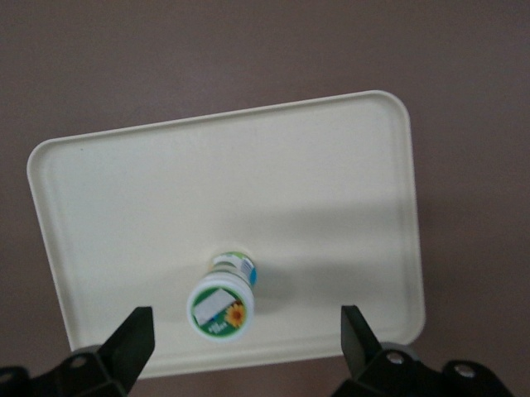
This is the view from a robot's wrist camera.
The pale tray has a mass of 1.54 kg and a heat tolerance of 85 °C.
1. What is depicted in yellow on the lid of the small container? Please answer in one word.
Flower
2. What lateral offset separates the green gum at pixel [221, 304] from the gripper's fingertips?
Left 1.1 inches
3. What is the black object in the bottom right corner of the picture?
A gripper finger
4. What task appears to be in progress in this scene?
The gripper appears to be positioned to pick up or place an object on a tray.
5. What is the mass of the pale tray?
The mass of the pale tray is 1.54 kg.
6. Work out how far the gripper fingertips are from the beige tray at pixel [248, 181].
7.4 inches
